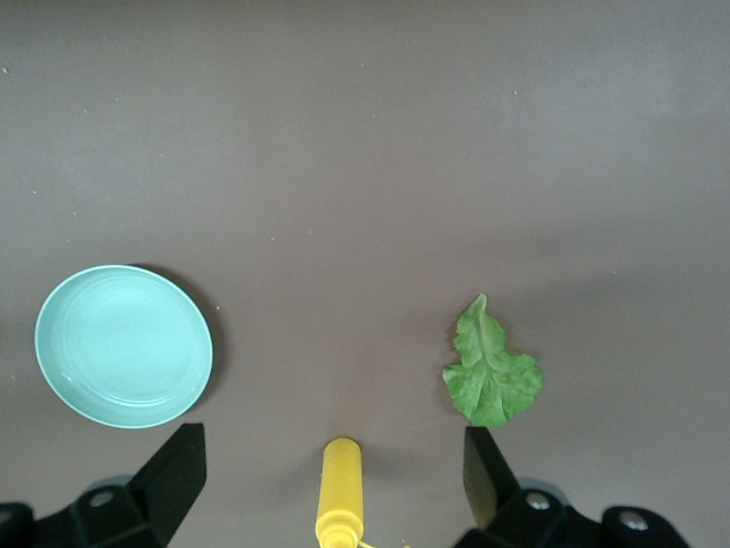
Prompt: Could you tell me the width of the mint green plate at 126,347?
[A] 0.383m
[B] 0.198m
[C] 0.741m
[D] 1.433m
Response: [B] 0.198m

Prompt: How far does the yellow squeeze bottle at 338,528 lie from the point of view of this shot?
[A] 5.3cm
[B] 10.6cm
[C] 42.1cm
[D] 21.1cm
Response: [C] 42.1cm

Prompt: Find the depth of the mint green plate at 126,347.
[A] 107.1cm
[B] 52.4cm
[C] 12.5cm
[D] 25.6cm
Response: [B] 52.4cm

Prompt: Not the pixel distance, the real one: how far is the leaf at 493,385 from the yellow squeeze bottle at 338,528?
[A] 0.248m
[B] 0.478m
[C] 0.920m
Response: [A] 0.248m

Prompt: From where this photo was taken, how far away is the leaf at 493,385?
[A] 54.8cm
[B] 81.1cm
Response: [A] 54.8cm

